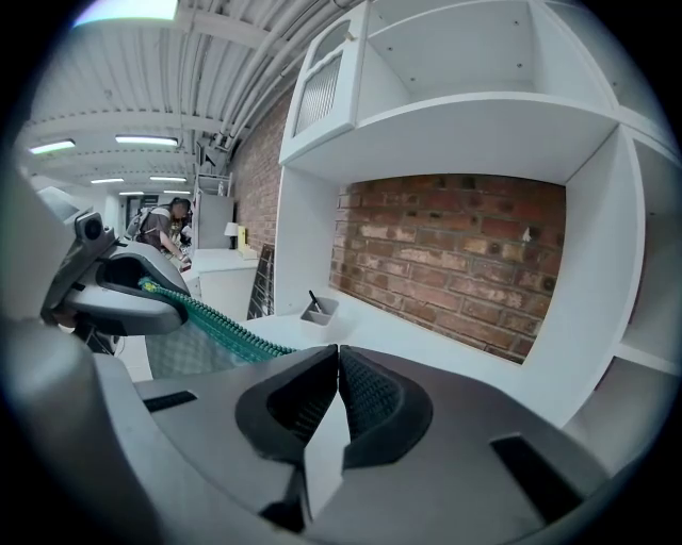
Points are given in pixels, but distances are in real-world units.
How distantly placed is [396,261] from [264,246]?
962 mm

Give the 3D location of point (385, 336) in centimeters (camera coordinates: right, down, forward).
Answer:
(12.9, 19.5, 44.0)

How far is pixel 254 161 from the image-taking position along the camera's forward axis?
154.3 centimetres

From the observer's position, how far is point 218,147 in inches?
84.73

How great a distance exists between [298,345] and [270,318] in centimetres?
17.2

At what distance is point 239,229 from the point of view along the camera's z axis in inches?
70.06

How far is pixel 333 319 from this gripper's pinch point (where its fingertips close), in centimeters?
35.0

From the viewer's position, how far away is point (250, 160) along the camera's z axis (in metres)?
1.63

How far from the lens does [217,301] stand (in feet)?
3.57

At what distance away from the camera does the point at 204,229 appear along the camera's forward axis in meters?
1.83

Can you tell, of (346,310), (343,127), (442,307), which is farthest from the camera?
(346,310)

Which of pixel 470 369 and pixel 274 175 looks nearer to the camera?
pixel 470 369

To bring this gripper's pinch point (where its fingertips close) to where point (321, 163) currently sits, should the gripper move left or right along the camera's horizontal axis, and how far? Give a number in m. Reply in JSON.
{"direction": "left", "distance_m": 0.050}

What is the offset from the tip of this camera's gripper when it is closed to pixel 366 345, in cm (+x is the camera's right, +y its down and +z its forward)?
(8.0, 16.8, 33.6)

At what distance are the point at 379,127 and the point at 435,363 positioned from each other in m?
0.53

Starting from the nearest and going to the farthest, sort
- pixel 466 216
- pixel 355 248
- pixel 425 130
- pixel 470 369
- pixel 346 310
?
pixel 425 130 < pixel 470 369 < pixel 466 216 < pixel 346 310 < pixel 355 248

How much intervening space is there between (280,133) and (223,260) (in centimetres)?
126.0

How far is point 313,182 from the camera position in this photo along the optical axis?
515 mm

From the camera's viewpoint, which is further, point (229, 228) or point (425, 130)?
point (229, 228)

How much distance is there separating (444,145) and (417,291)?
406 millimetres

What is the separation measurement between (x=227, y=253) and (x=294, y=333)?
1761mm

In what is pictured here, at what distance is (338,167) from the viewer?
0.43 meters

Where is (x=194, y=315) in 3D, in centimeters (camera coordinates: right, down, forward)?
(-11.4, 3.6, 9.7)

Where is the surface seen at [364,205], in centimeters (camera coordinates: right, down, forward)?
(9.4, -25.2, 60.3)

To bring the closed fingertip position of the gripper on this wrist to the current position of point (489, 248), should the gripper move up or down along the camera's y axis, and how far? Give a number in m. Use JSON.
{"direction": "up", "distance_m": 0.110}

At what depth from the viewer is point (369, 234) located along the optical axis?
0.60m

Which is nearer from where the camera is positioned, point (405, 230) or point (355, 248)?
point (405, 230)
